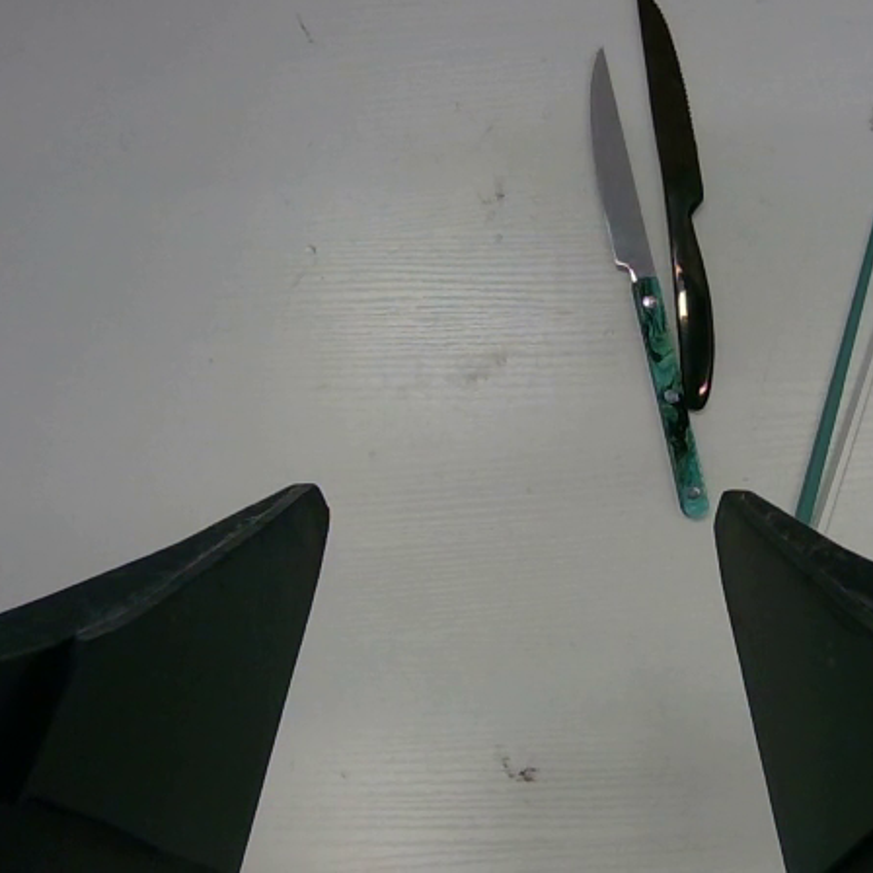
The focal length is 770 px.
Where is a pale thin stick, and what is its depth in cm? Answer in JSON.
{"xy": [864, 380], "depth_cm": 35.9}
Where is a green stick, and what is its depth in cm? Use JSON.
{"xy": [848, 345], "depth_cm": 36.1}
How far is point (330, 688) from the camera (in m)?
0.350
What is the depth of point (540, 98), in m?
0.377
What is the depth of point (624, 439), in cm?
35.9
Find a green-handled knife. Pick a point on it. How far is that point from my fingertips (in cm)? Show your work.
Where the fingertips would meet: at (519, 504), depth ≈ 14.9 cm
Green-handled knife: at (626, 230), depth ≈ 36.7 cm
Ahead = object depth - fingertip depth = 36.7 - 14.9 = 21.8 cm
Right of the fingertips ≈ 4.4 cm
Down from the fingertips ≈ -10.7 cm
Total distance = √(ahead² + right² + down²) = √(21.8² + 4.4² + (-10.7)²) = 24.7 cm
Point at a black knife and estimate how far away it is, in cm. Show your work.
Position in the image: (669, 108)
Edge pixels: (660, 10), (706, 401)
Span in pixels = √((706 - 660)² + (401 - 10)²) = 394 px
Real span ≈ 19.7 cm
Distance = focal length · real span / span in pixels = 770 · 19.7 / 394 = 38.5 cm
